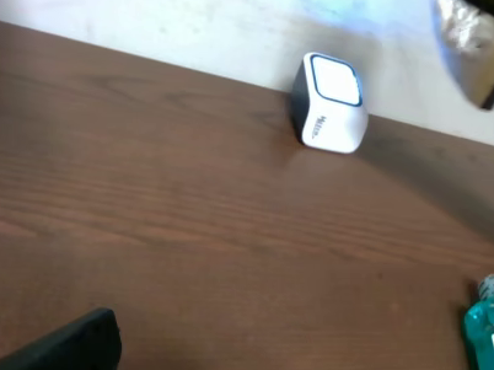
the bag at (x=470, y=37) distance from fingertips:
325 millimetres
